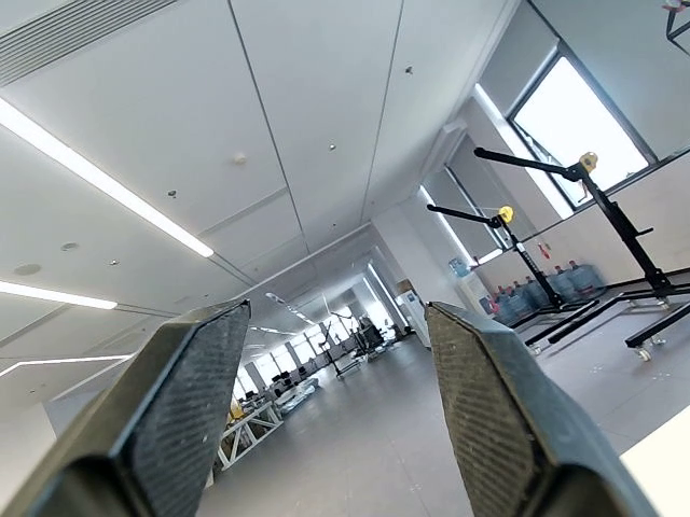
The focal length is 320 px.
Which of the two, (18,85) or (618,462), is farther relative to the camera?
(18,85)

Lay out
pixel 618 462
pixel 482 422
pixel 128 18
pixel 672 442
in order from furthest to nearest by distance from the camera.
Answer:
pixel 128 18 > pixel 672 442 > pixel 482 422 > pixel 618 462

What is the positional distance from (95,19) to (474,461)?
193.6cm

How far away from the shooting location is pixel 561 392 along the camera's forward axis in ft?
0.19

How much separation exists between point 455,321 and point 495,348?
0.043 feet

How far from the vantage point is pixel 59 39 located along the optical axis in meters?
1.28

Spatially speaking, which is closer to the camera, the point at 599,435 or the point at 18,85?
the point at 599,435

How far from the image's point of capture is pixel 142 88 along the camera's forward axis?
64.72 inches

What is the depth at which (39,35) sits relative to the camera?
4.029 ft

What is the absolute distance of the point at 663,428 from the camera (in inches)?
17.64

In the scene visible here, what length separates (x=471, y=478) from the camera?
2.89 inches

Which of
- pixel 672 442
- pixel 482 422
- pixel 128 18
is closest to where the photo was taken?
pixel 482 422

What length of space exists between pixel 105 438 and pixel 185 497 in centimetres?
2.5

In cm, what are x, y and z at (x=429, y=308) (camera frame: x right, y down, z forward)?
(2.5, 0.8, 9.6)

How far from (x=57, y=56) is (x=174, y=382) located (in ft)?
6.46

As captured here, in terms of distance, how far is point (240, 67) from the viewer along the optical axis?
1806 mm

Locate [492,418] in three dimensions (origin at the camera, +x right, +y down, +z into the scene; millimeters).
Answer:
(28, 26, 63)

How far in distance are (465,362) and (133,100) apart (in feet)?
7.09

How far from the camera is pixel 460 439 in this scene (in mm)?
78

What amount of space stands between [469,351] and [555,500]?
29 millimetres

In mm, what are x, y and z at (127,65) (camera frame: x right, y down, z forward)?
(-1005, -1010, 1513)

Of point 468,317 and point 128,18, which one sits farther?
point 128,18

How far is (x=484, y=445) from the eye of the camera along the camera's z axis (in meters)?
0.07
